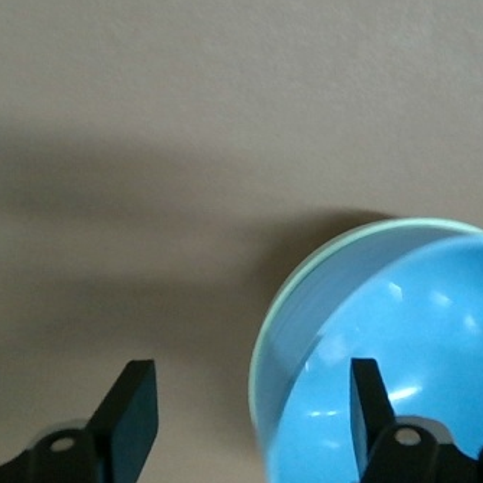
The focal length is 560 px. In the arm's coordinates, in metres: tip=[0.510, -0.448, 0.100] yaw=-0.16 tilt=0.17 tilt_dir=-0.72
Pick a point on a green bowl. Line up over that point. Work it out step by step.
Green bowl: at (281, 330)
Going straight down, the gripper lands at: (235, 266)
Error right in the image ≈ 0.014 m
Error up in the image ≈ -0.004 m
Image right, in the arm's axes = (cos(yaw), sin(yaw)) = (cos(-0.16), sin(-0.16)) = (0.987, -0.159)
Image up, in the arm's axes = (-sin(yaw), cos(yaw)) = (0.159, 0.987)
Move = error right * image right + error up * image up = 0.014 * (0.987, -0.159) + (-0.004) * (0.159, 0.987) = (0.013, -0.006) m
Goal = tip + move = (0.510, -0.448) + (0.013, -0.006) = (0.523, -0.454) m
Distance to move = sqrt(0.013^2 + (-0.006)^2) = 0.014 m
Lined up before the move (within 0.02 m)? 0.014 < 0.02, so yes
